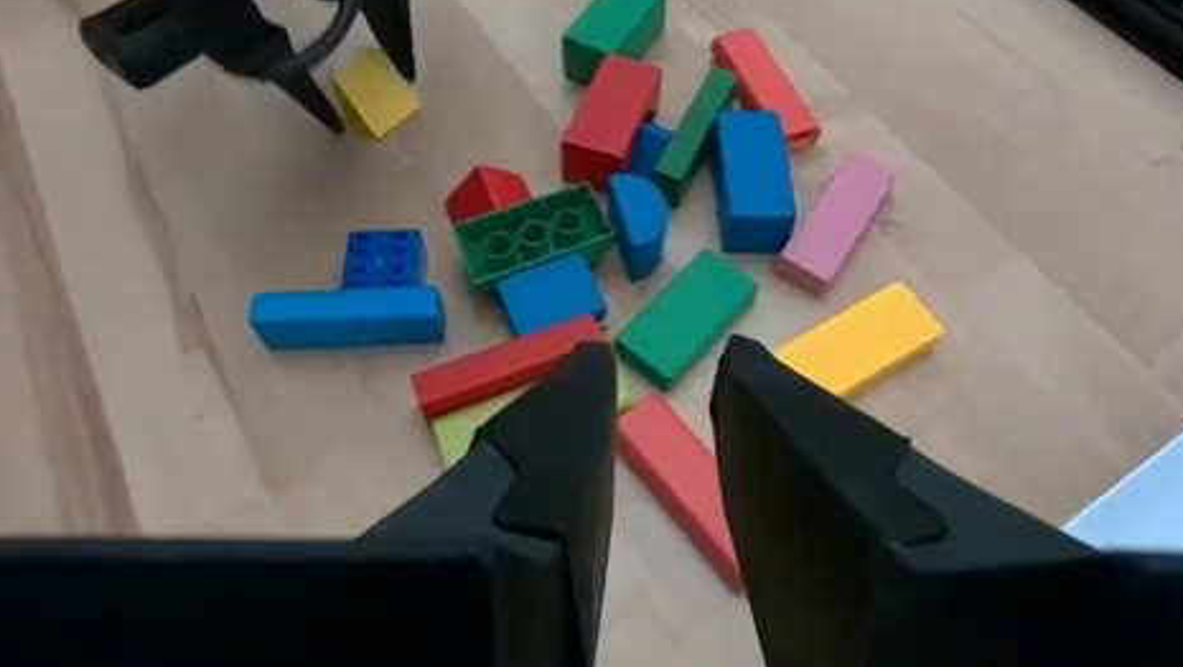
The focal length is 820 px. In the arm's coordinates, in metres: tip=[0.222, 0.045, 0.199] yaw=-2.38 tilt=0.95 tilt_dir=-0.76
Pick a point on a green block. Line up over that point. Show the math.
Green block: at (616, 29)
Spot straight below the gripper: (664, 615)
Gap right in the image ≈ -0.013 m
Gap up in the image ≈ 0.271 m
Image right, in the arm's axes = (cos(yaw), sin(yaw)) = (cos(-2.38), sin(-2.38)) = (-0.724, -0.690)
Image up, in the arm's axes = (-sin(yaw), cos(yaw)) = (0.690, -0.724)
Move = gap right × image right + gap up × image up = -0.013 × (-0.724, -0.690) + 0.271 × (0.690, -0.724) = (0.196, -0.187) m
Target = tip + move = (0.222, 0.045) + (0.196, -0.187) = (0.418, -0.142) m
Length of the move = √(0.196² + (-0.187)²) = 0.271 m
Lined up before the move (within 0.02 m)? 0.271 ≥ 0.02, so no
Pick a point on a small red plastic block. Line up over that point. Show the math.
Small red plastic block: at (492, 187)
Spot straight below the gripper: (664, 615)
Gap right in the image ≈ -0.071 m
Gap up in the image ≈ 0.177 m
Image right, in the arm's axes = (cos(yaw), sin(yaw)) = (cos(-2.38), sin(-2.38)) = (-0.724, -0.690)
Image up, in the arm's axes = (-sin(yaw), cos(yaw)) = (0.690, -0.724)
Move = gap right × image right + gap up × image up = -0.071 × (-0.724, -0.690) + 0.177 × (0.690, -0.724) = (0.174, -0.079) m
Target = tip + move = (0.222, 0.045) + (0.174, -0.079) = (0.396, -0.034) m
Length of the move = √(0.174² + (-0.079)²) = 0.191 m
Lined up before the move (within 0.02 m)? 0.191 ≥ 0.02, so no
